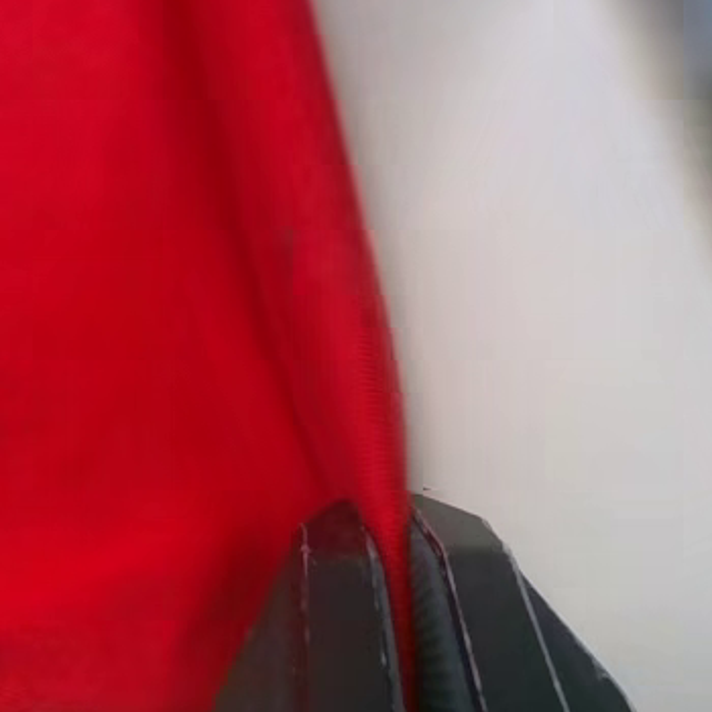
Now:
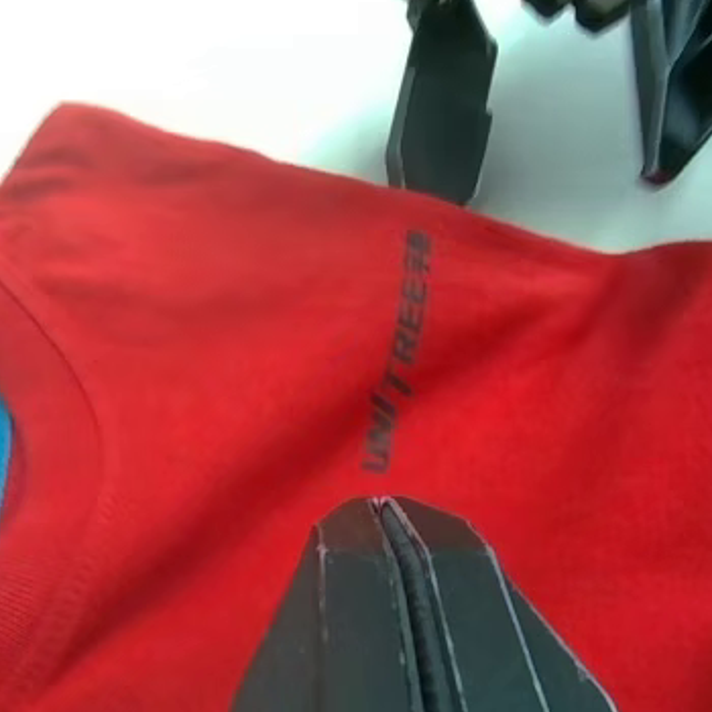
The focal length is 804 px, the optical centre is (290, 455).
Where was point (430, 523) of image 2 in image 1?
on the gripper
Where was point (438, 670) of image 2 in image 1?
on the gripper
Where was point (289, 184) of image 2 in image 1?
out of view
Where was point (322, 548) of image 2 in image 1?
on the gripper
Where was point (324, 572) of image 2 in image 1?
on the gripper
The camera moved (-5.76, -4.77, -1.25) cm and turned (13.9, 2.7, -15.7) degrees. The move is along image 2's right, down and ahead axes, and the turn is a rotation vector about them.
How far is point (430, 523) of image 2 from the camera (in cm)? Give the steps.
Same point in image 1: it moves with the camera, so can't triangulate
Depth by eye ≈ 8.0 cm
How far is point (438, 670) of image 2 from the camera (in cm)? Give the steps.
Same point in image 1: it moves with the camera, so can't triangulate
Depth by eye ≈ 6.4 cm
